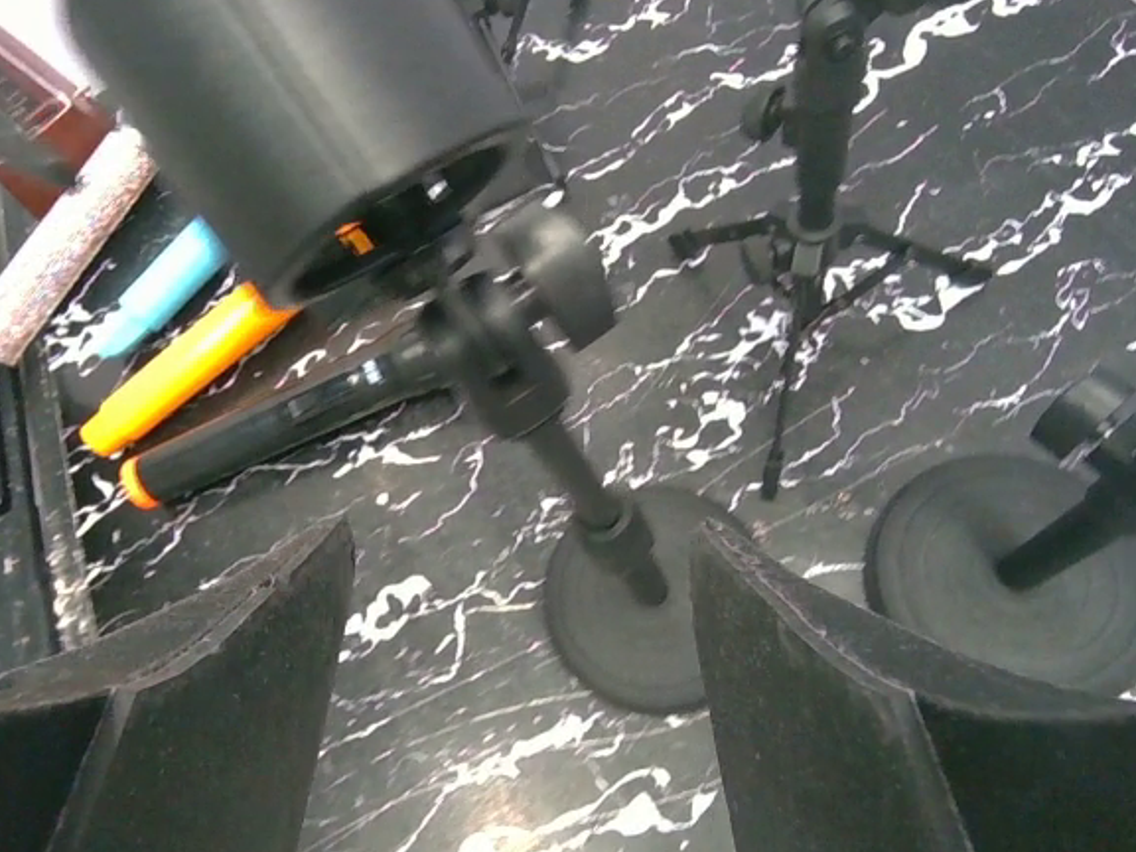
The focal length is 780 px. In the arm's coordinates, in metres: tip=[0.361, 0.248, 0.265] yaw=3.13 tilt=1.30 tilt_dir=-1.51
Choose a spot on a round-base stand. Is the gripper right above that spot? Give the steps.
Round-base stand: at (1079, 630)
Spot straight below the gripper: (649, 683)
Gap right in the image ≈ 0.178 m
Gap up in the image ≈ 0.014 m
Image right, in the arm's axes = (cos(yaw), sin(yaw)) = (cos(3.13), sin(3.13)) = (-1.000, 0.012)
Image up, in the arm's axes = (-sin(yaw), cos(yaw)) = (-0.012, -1.000)
Move = gap right · image right + gap up · image up = 0.178 · (-1.000, 0.012) + 0.014 · (-0.012, -1.000) = (-0.178, -0.012) m
Goal = tip + move = (0.361, 0.248) + (-0.178, -0.012) = (0.183, 0.236) m
Length of the move = √((-0.178)² + (-0.012)²) = 0.178 m
Lined up (within 0.02 m)? 0.178 ≥ 0.02, so no
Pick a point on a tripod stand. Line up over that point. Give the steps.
Tripod stand: at (789, 245)
Spot straight below the gripper: (649, 683)
Gap right in the image ≈ 0.080 m
Gap up in the image ≈ 0.168 m
Image right, in the arm's axes = (cos(yaw), sin(yaw)) = (cos(3.13), sin(3.13)) = (-1.000, 0.012)
Image up, in the arm's axes = (-sin(yaw), cos(yaw)) = (-0.012, -1.000)
Move = gap right · image right + gap up · image up = 0.080 · (-1.000, 0.012) + 0.168 · (-0.012, -1.000) = (-0.082, -0.167) m
Goal = tip + move = (0.361, 0.248) + (-0.082, -0.167) = (0.279, 0.081) m
Length of the move = √((-0.082)² + (-0.167)²) = 0.186 m
Already lined up (within 0.02 m)? 0.186 ≥ 0.02, so no
